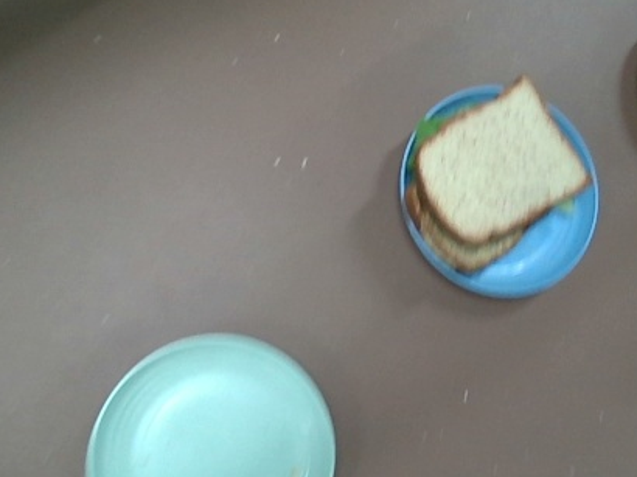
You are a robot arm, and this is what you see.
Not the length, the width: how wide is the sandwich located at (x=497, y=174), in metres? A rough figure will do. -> Around 0.15 metres, I'd say.
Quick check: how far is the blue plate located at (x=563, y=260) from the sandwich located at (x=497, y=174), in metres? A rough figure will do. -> 0.12 metres or so.
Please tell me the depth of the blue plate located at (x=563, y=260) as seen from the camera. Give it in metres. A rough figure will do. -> Roughly 0.58 metres from the viewpoint.
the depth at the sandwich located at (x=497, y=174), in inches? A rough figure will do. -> Estimated at 21 inches.
